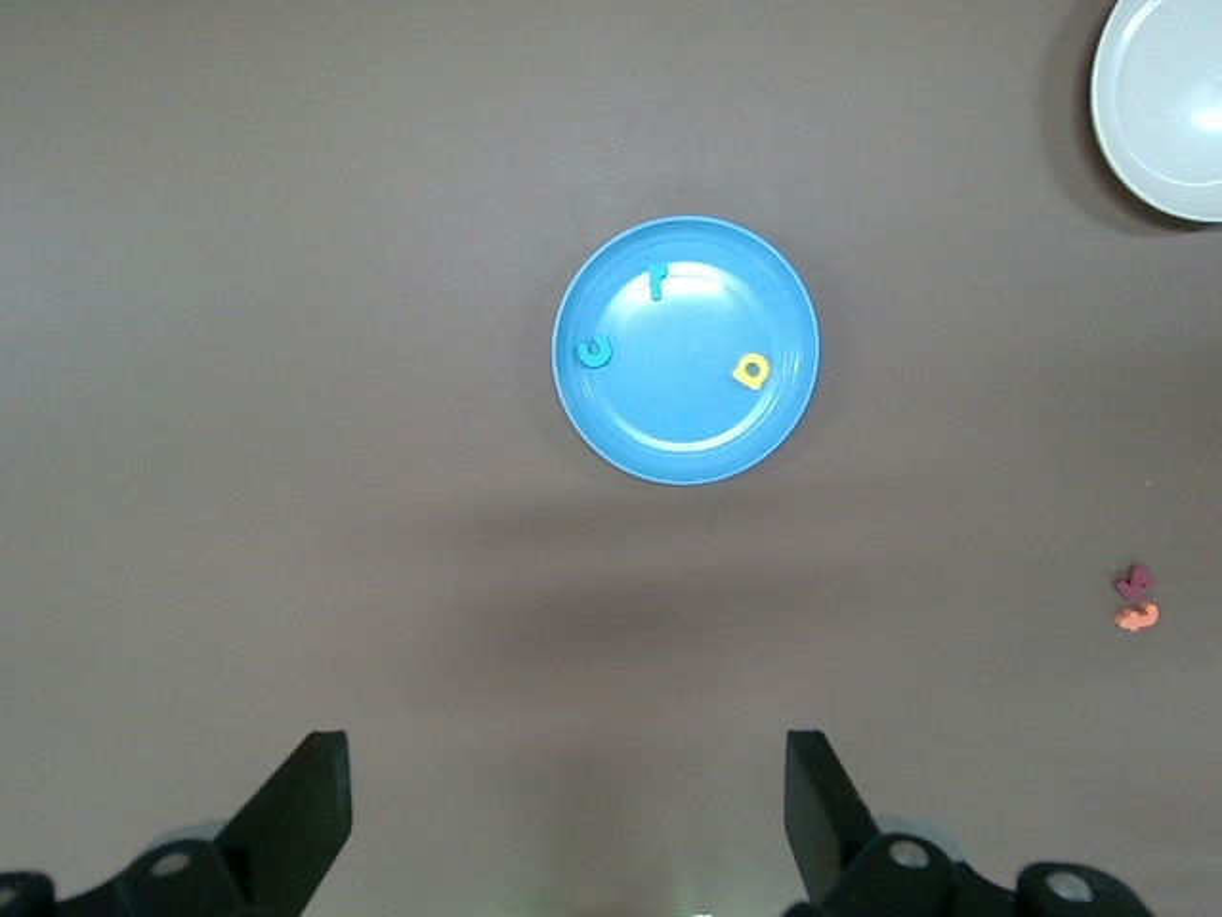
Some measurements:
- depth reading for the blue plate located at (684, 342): 56.6 cm
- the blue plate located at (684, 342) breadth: 19.7 cm
